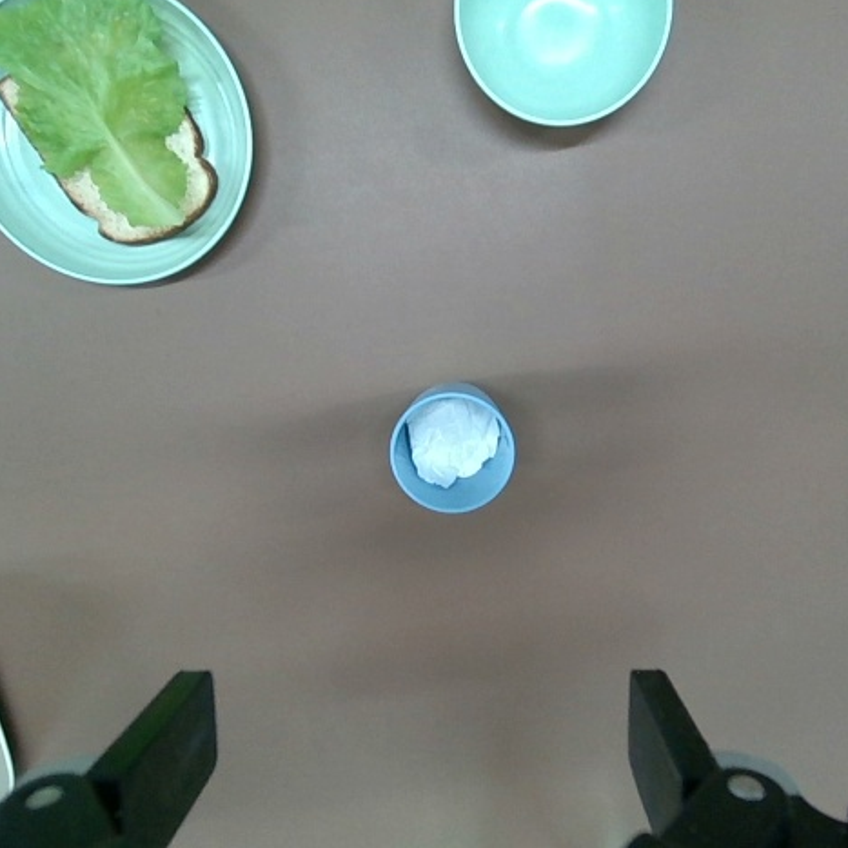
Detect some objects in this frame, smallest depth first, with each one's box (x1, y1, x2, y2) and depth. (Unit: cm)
blue cup: [390, 383, 516, 514]; 48.2 cm
white crumpled paper: [407, 398, 499, 488]; 49.2 cm

